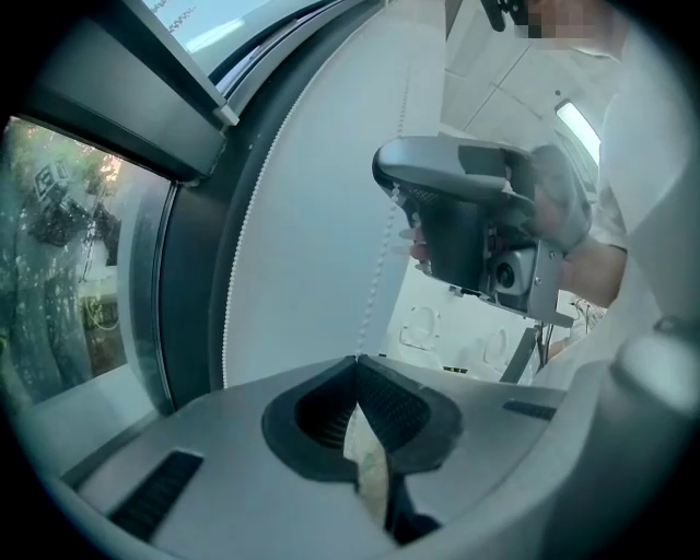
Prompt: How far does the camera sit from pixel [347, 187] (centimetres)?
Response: 21.0 cm

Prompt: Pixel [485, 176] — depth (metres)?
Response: 0.066 m

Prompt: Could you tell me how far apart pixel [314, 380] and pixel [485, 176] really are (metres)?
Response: 0.139 m

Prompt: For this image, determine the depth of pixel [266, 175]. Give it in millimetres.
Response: 198 mm

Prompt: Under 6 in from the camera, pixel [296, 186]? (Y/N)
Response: N

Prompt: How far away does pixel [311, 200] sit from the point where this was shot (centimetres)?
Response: 20.9 cm

